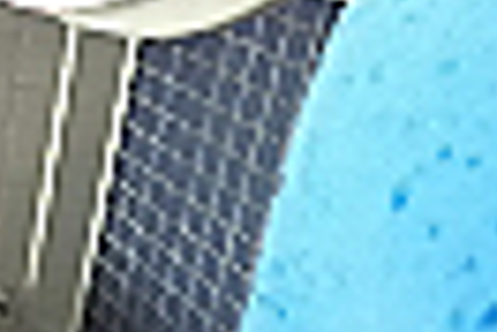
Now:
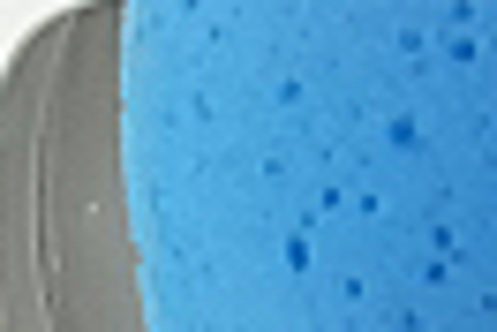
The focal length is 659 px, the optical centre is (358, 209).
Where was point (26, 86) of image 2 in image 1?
out of view
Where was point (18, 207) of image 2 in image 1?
out of view
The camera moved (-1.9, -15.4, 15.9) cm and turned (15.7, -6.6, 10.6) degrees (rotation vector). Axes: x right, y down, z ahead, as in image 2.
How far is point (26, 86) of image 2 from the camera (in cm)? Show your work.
In image 1: out of view, so can't triangulate
Depth by eye ~ 44.7 cm
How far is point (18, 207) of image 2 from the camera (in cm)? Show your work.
In image 1: out of view, so can't triangulate
Depth by eye ~ 45.7 cm
